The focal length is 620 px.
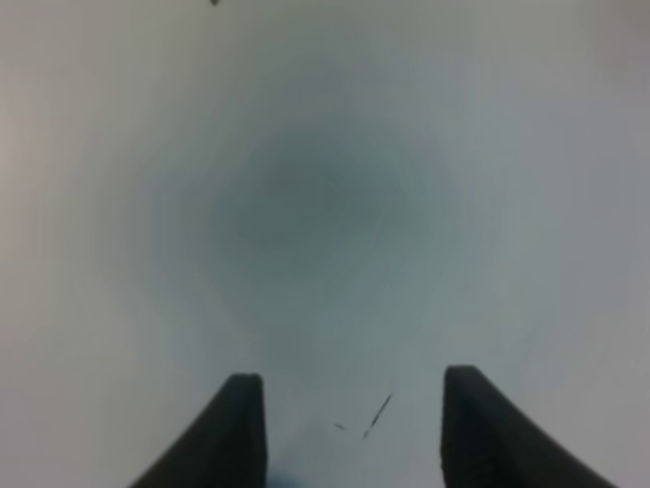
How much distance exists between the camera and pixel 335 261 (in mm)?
330

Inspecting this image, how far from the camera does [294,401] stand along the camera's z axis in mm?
339

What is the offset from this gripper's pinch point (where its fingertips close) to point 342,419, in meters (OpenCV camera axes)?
(0.006, 0.069, 0.232)

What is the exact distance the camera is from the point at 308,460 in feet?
1.15

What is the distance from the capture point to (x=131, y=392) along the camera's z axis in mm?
305

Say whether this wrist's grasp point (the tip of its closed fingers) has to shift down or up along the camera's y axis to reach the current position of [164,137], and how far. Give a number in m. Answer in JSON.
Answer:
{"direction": "up", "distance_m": 0.079}

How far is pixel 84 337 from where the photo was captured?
0.29 meters

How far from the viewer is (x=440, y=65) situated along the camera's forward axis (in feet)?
1.08

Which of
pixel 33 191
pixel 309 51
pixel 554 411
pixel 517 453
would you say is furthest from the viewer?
pixel 554 411

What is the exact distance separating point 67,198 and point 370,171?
14.8cm

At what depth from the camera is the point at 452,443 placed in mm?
111

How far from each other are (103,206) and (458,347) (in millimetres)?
215

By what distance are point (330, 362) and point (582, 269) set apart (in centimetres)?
17.4

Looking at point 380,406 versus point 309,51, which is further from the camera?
point 380,406

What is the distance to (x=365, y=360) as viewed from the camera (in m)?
0.35

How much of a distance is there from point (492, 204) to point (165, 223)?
18.4 cm

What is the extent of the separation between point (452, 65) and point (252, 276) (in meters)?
0.15

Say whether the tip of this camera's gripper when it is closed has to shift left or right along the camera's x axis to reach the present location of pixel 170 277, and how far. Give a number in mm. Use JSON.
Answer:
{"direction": "left", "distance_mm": 79}

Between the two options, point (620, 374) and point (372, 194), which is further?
point (620, 374)

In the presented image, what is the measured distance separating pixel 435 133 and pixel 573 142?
94mm

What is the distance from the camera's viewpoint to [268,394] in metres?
0.33

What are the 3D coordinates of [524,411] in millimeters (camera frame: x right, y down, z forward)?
(126, 106, 399)

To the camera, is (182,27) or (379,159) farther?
(379,159)

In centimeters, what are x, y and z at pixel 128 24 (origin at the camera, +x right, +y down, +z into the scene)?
(-8.6, -9.5, 27.1)

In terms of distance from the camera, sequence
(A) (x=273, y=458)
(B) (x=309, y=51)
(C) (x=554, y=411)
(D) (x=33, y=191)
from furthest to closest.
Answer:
(C) (x=554, y=411)
(A) (x=273, y=458)
(B) (x=309, y=51)
(D) (x=33, y=191)

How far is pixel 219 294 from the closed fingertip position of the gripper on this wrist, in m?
0.20

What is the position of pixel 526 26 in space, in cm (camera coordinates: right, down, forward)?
(10.9, -11.9, 34.2)
